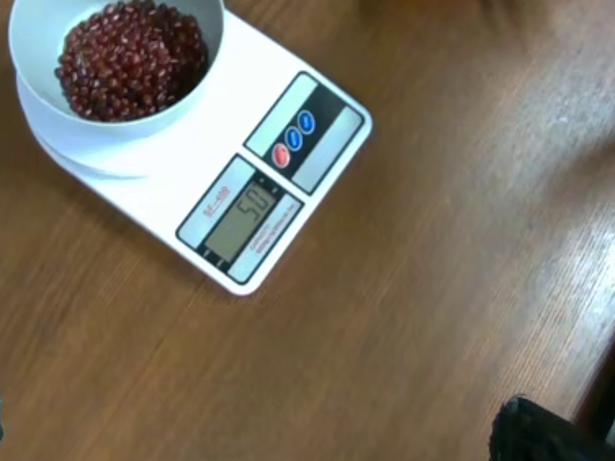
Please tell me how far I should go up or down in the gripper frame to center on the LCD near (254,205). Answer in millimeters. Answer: down by 61
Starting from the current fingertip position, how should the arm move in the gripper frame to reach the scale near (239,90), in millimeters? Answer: left by 10; up by 4; forward by 289
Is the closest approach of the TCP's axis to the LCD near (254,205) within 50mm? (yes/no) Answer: no
